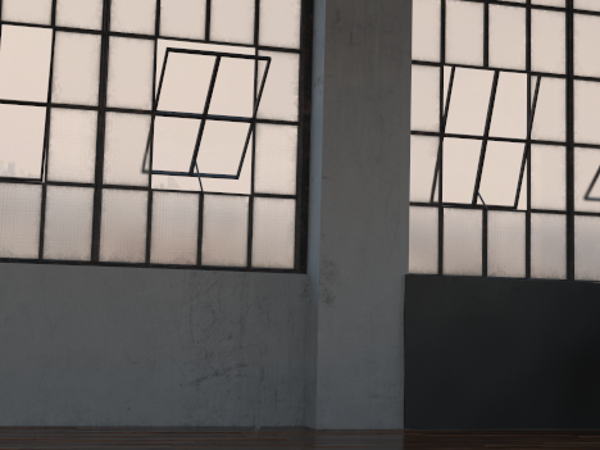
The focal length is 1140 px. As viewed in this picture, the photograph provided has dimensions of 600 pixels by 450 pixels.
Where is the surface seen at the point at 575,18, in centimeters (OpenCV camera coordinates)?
(183, -138, 758)

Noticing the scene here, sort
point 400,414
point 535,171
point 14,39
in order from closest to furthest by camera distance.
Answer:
1. point 14,39
2. point 400,414
3. point 535,171

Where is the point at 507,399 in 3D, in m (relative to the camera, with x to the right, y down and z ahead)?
(1.24, 1.04, 6.94)

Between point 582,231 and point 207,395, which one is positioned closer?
point 207,395

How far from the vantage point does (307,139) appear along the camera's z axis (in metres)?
6.90

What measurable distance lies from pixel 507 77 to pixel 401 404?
217 cm

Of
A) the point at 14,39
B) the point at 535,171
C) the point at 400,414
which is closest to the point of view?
the point at 14,39

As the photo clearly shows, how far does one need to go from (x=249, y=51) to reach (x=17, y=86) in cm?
1119

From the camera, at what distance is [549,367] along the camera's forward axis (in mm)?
7045

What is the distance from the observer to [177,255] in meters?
6.64

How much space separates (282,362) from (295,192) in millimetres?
1015

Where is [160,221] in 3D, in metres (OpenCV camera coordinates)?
(-0.81, -0.02, 6.62)

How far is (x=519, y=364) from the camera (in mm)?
6993

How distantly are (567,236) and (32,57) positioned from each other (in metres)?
3.58

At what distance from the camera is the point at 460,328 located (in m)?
6.88

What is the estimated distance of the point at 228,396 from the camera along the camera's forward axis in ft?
21.7

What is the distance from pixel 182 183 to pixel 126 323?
10186 millimetres

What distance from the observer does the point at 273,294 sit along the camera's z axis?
6732 mm

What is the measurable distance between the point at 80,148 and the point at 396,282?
6.63ft

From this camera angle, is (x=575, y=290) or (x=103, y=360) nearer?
(x=103, y=360)

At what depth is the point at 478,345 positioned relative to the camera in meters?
6.92

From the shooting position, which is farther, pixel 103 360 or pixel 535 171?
pixel 535 171

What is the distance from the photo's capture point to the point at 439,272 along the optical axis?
7.15m
